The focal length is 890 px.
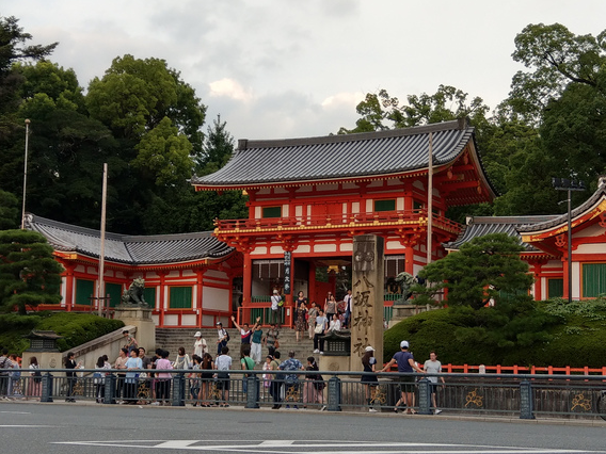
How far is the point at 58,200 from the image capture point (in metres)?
55.6

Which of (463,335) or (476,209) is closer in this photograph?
(463,335)

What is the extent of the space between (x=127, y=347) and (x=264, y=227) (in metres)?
17.5

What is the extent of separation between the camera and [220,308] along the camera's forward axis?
46990mm

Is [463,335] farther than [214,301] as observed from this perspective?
No

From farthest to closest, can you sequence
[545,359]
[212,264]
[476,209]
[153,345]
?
1. [476,209]
2. [212,264]
3. [153,345]
4. [545,359]

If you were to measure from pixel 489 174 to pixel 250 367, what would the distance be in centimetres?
3273

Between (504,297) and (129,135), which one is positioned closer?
(504,297)

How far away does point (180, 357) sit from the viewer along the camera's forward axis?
25014 mm

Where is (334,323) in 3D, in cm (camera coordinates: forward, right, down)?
(3308, 117, 358)

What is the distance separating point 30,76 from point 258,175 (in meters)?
25.5

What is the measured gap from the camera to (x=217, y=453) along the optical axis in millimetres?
9963

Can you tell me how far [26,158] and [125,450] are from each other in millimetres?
40589

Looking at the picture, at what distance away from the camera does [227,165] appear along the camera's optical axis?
47.4 metres

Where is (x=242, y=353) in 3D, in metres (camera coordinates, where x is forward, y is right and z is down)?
(29.90, -2.02, 4.25)

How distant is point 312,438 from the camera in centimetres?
1221

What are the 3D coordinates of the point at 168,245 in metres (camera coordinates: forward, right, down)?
(48.61, -7.34, 1.02)

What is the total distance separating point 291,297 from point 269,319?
1.50 m

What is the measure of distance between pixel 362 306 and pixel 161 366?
5.51m

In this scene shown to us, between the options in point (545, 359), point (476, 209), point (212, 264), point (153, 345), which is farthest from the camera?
point (476, 209)

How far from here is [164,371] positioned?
73.4ft

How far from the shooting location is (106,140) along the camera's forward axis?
2199 inches

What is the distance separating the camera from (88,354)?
33768mm
